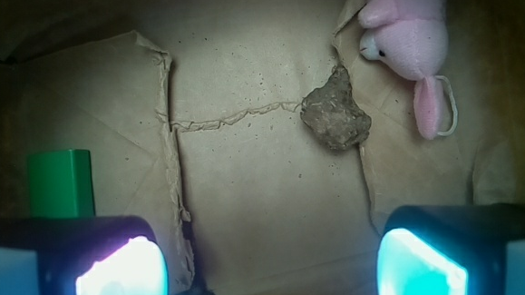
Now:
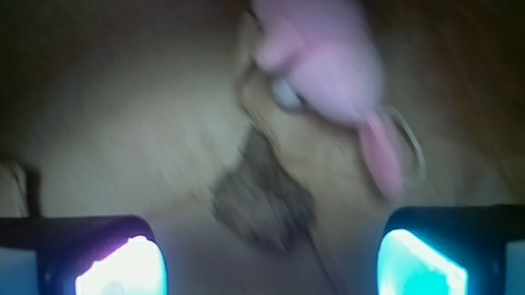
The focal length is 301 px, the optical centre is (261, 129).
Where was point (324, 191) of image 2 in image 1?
[376, 125]
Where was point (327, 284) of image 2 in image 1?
[361, 190]
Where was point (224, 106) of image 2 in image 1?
[318, 47]
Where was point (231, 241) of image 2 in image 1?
[301, 143]
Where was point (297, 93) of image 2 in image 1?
[380, 49]
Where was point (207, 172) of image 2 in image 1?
[295, 91]
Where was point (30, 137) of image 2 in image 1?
[174, 36]
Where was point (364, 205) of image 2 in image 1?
[403, 143]
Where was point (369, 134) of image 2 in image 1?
[423, 89]
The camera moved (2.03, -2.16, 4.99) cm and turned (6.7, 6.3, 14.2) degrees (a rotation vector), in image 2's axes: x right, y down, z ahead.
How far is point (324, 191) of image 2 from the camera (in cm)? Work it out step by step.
Same point in image 1: (376, 125)
Lens distortion: small
Without the rotation = (376, 125) rotated by (-6.7, -6.3, -14.2) degrees = (340, 136)
Parallax in y = 136 - 191 = -55 px
Pixels from centre = 136 - 129 = 7 px
Depth = (focal length · move down - pixels from centre · move ahead) / parallax = (301 · (-2.16) - 7 · 4.99) / (-55) = (-650.16 - 34.93) / (-55) = -685.09 / (-55) = 12.5 cm
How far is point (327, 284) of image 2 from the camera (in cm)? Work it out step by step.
Same point in image 1: (361, 190)
Lens distortion: small
Without the rotation = (361, 190) rotated by (-6.7, -6.3, -14.2) degrees = (344, 202)
Parallax in y = 202 - 284 = -82 px
Pixels from centre = 202 - 129 = 73 px
Depth = (focal length · move down - pixels from centre · move ahead) / parallax = (301 · (-2.16) - 73 · 4.99) / (-82) = (-650.16 - 364.27) / (-82) = -1014.43 / (-82) = 12.4 cm
